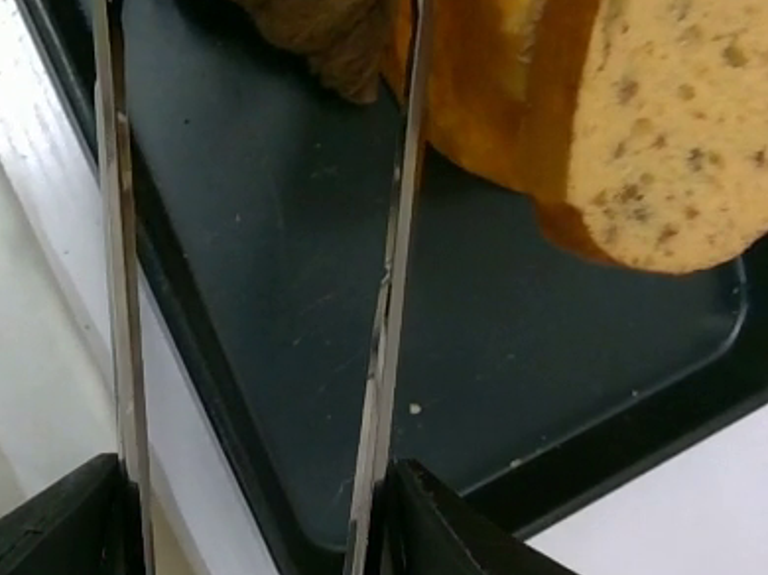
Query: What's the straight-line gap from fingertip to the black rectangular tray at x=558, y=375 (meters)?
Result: 0.189 meters
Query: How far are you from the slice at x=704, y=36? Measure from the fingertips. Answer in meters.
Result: 0.131 meters
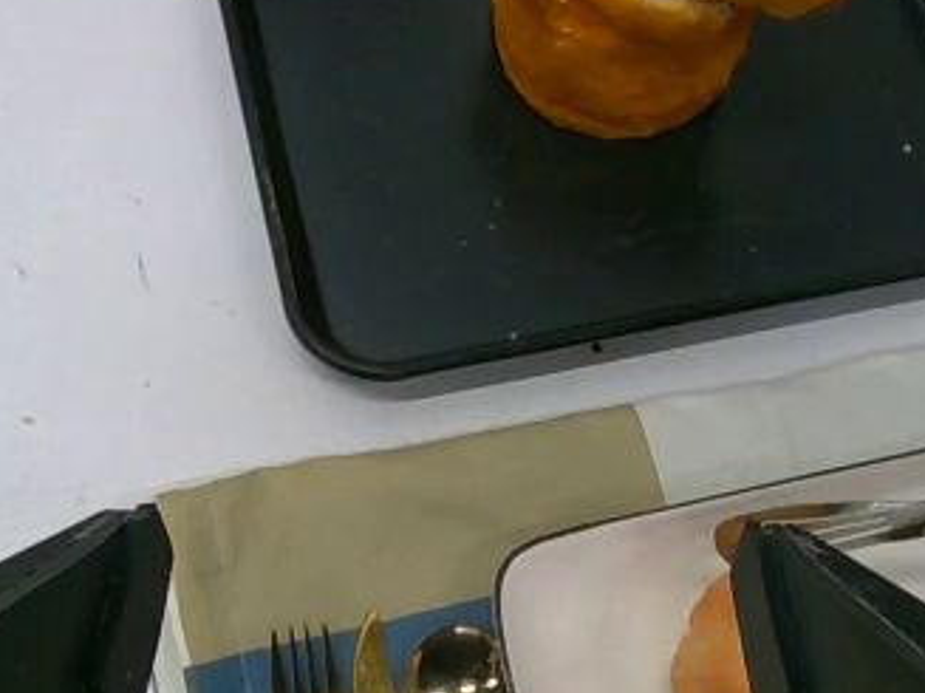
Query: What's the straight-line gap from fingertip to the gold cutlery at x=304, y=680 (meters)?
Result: 0.245 meters
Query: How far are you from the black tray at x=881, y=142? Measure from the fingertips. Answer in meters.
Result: 0.414 meters
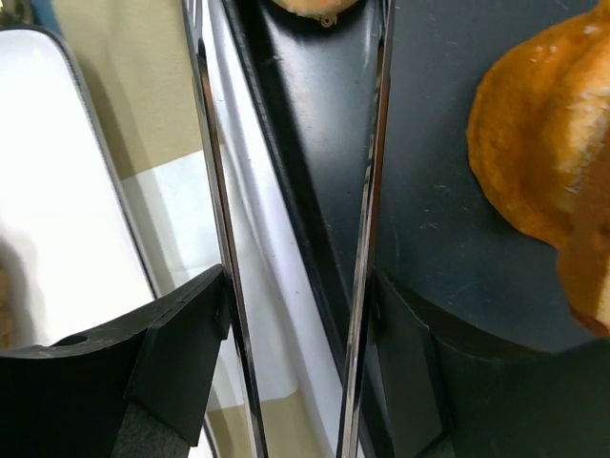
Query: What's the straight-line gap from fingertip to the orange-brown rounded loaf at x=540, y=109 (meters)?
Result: 0.111 meters
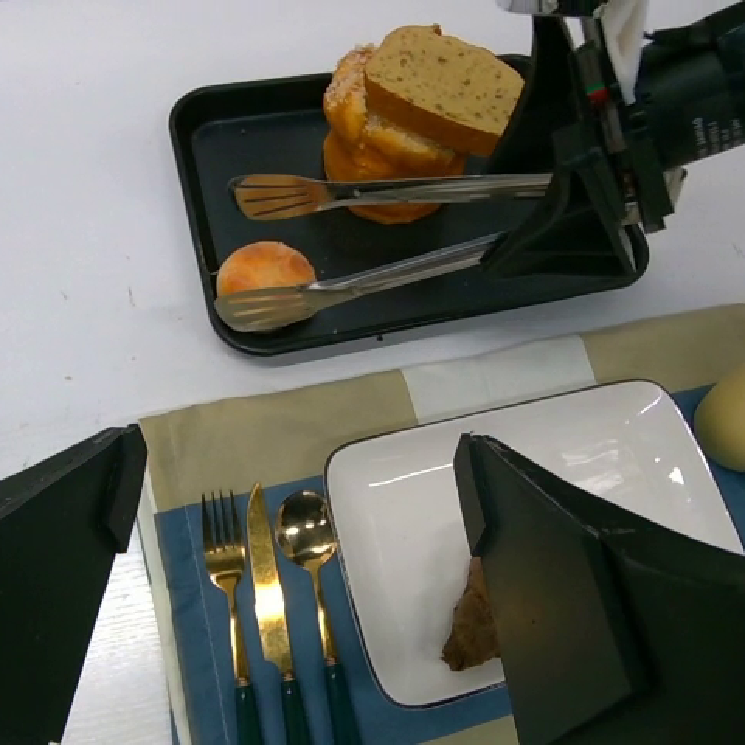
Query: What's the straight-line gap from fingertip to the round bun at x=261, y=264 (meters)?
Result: 0.280 meters
